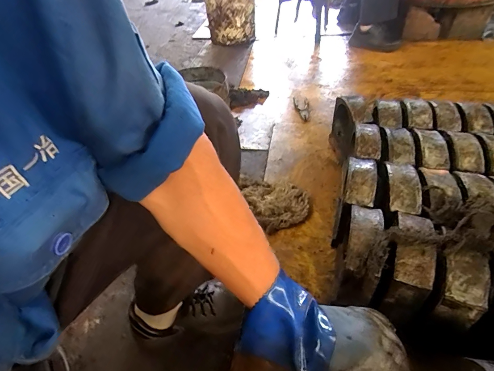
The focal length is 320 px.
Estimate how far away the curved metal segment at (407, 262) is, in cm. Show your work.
Opposite edges: (421, 217), (398, 326)
True size ~ 20.9 cm
Size in the image = sqrt((421 - 398)**2 + (326 - 217)**2) = 111 px
Depth = focal length * true size / size in the image = 320 * 20.9 / 111 = 60.3 cm
